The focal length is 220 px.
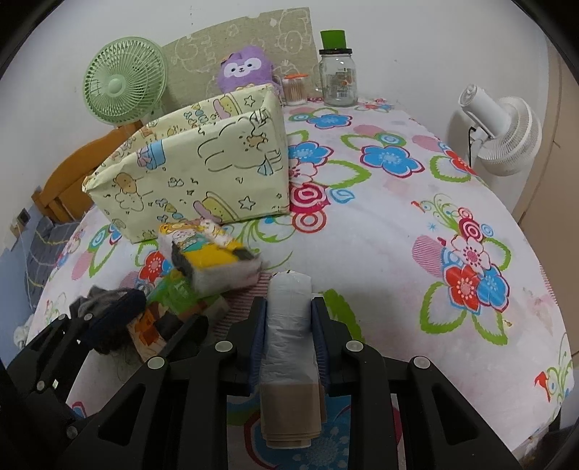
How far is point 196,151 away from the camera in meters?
0.143

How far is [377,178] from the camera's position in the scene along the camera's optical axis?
21.9 cm

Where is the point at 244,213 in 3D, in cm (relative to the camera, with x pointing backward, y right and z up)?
(-19.5, -3.8, 3.0)

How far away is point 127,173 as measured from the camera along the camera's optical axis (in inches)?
5.78

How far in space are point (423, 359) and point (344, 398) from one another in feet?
0.190

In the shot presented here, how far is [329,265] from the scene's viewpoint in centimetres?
16.1

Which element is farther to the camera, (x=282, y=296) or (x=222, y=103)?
(x=222, y=103)

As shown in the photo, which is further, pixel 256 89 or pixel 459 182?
pixel 256 89

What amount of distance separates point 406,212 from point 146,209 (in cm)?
24.3

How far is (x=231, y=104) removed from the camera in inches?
9.42

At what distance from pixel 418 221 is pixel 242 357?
175 mm

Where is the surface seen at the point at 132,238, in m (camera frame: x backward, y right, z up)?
(-0.212, -0.179, 0.011)

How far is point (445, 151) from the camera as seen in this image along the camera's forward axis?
0.810 feet

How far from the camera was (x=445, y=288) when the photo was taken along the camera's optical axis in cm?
12.8

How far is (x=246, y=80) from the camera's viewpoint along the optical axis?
38.9 centimetres

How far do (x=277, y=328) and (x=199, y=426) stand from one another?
69mm

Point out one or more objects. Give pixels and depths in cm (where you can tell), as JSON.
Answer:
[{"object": "white fan", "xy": [503, 130]}, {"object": "green-lidded glass jar", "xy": [338, 72]}, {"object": "cotton-swab jar", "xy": [294, 89], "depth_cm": 43.7}, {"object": "white plastic-bag roll", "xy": [290, 325], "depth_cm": 10.8}]

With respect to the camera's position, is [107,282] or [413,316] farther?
[107,282]
